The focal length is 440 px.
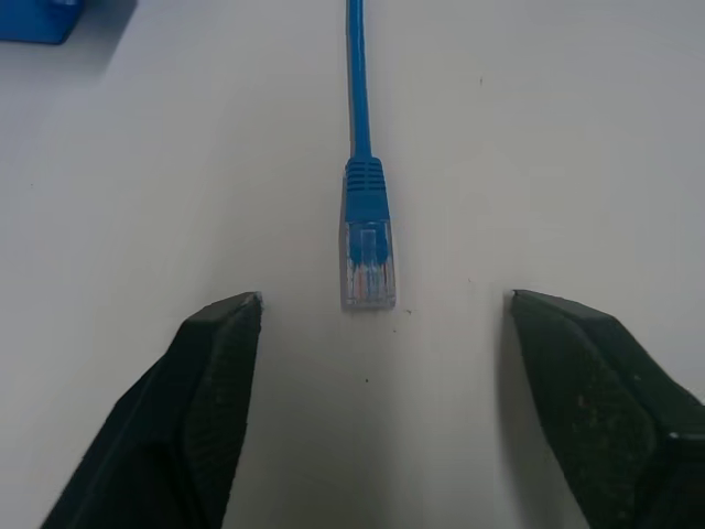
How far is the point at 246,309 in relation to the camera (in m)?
0.086

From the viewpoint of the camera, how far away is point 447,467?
88 mm

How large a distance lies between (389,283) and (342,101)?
61 millimetres

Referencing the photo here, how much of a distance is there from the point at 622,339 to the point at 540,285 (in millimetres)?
37

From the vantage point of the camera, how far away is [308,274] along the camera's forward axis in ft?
0.350

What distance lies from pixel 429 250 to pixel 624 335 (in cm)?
4.9

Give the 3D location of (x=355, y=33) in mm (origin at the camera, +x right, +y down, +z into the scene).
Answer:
(1, -74, 137)

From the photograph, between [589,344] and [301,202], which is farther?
[301,202]

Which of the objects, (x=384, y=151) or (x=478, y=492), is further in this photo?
(x=384, y=151)

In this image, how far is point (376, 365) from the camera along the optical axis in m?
0.097

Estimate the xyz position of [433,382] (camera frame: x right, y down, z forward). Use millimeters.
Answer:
(18, 26, 96)

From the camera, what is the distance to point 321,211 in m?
0.114

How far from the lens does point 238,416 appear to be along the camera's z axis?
0.079m

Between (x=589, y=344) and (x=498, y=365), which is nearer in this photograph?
(x=589, y=344)

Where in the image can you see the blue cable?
(356, 88)

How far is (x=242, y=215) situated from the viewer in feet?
0.374

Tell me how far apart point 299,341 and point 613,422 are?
6.3 cm

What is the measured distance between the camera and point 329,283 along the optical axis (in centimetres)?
10.6
